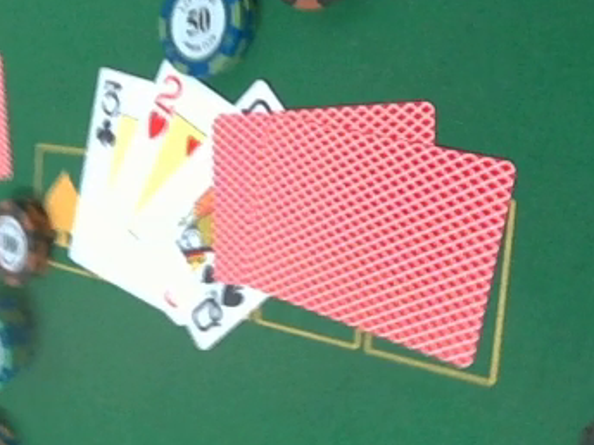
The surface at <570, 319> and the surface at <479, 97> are 6.8 centimetres apart.
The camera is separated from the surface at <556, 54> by 18.5 centimetres.
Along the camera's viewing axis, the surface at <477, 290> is 20.2 centimetres out.
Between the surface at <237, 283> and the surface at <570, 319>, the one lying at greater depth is the surface at <237, 283>.
